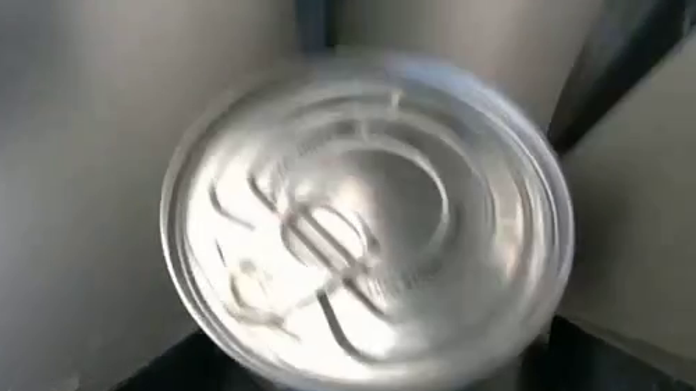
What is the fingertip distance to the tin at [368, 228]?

33 millimeters

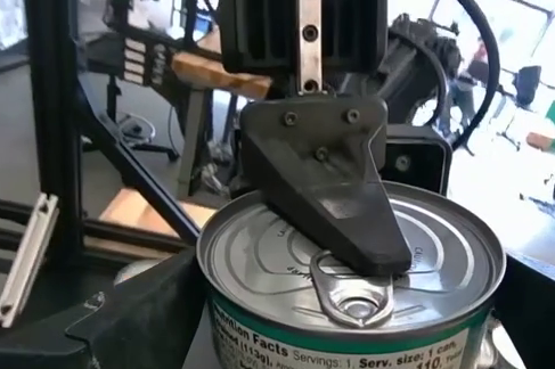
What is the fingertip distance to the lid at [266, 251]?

27 millimeters

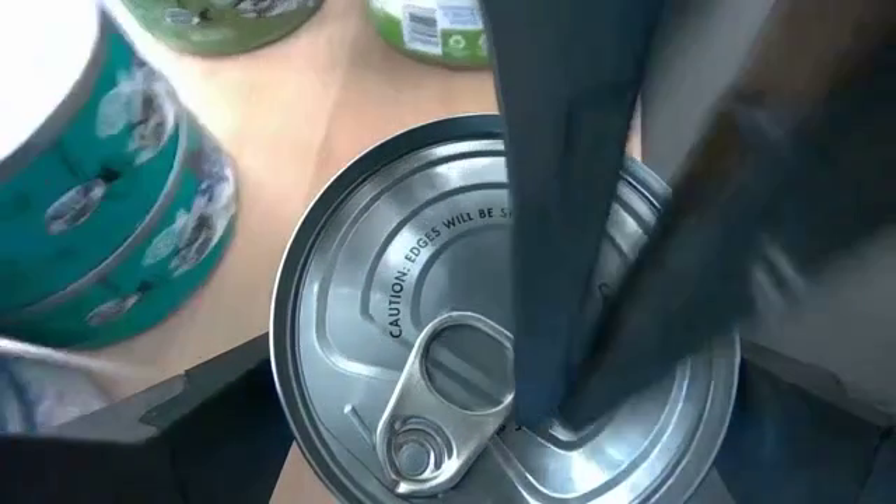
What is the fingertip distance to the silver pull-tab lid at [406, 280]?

33 millimeters

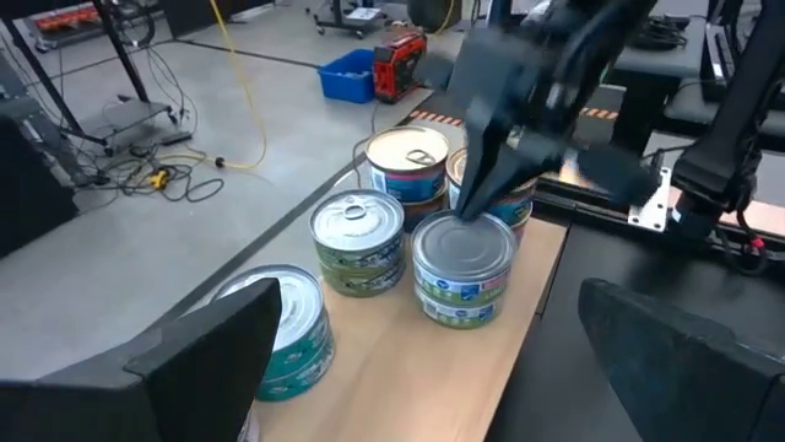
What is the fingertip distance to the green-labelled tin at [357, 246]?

223 millimeters

